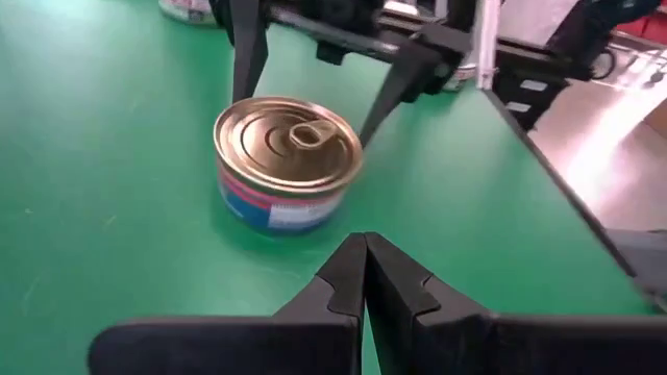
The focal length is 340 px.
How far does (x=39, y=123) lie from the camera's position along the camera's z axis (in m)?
0.21

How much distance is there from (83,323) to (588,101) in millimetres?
3717

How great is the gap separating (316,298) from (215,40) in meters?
0.36

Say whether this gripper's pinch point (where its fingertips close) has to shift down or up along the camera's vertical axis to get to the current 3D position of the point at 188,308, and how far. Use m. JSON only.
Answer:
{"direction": "down", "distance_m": 0.037}

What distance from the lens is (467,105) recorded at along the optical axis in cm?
39.9

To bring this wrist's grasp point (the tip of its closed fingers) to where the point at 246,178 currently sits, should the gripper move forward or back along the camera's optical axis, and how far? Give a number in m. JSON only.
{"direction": "forward", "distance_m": 0.051}

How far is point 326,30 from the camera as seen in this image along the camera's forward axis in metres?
0.23

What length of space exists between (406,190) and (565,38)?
55.3 cm

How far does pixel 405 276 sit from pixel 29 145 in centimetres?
24.2

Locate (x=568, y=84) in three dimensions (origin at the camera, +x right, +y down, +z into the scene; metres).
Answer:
(0.423, -0.195, 0.609)

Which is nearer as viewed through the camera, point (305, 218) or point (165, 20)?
point (305, 218)

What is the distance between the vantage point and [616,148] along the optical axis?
238.2cm

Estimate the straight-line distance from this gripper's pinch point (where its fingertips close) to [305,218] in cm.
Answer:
8.4

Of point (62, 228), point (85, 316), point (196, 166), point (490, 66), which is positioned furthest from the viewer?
point (490, 66)

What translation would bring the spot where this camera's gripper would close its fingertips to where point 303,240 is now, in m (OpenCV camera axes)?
(-0.030, 0.010, 0.095)

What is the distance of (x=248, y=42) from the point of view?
8.23 inches

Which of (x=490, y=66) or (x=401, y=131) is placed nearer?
(x=401, y=131)

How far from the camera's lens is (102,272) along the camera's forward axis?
0.16m

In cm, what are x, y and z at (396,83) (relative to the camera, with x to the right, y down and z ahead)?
(3.8, -6.8, 21.1)

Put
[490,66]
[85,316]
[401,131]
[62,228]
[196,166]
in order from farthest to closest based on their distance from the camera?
[490,66] > [401,131] > [196,166] > [62,228] > [85,316]

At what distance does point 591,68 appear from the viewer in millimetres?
596

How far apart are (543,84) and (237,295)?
2.144 feet

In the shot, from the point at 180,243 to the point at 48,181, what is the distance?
0.09 metres

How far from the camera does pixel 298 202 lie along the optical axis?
0.564 feet

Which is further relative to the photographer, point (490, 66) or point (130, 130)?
point (490, 66)

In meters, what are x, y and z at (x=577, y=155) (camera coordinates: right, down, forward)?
(1.560, -0.231, 2.159)

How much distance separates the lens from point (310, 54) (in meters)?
0.38
